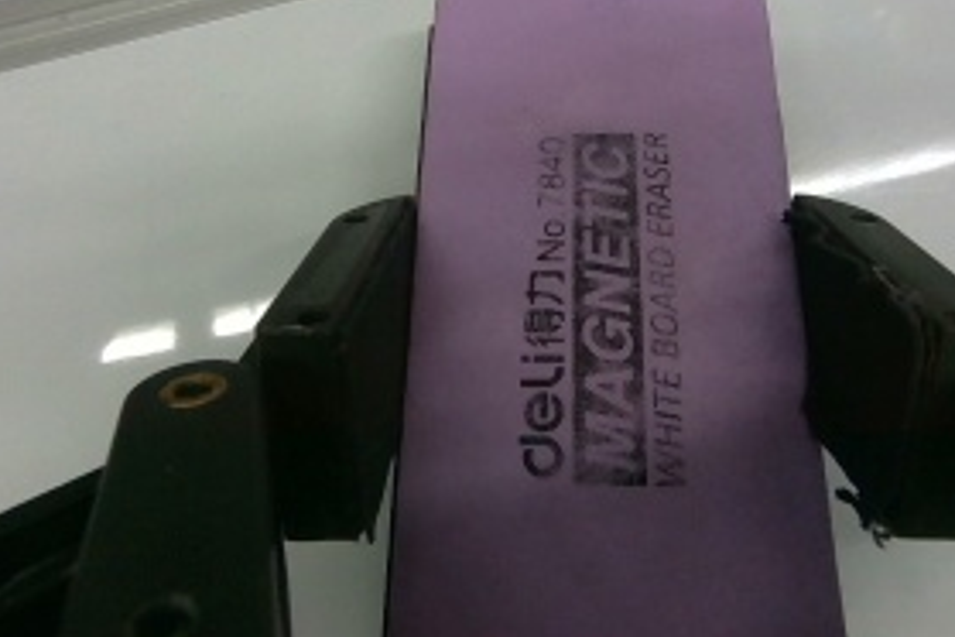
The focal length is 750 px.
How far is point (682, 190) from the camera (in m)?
0.09
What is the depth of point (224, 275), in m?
0.13
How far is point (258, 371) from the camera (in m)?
0.07
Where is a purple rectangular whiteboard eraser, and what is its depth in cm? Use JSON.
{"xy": [614, 494], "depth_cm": 7.9}
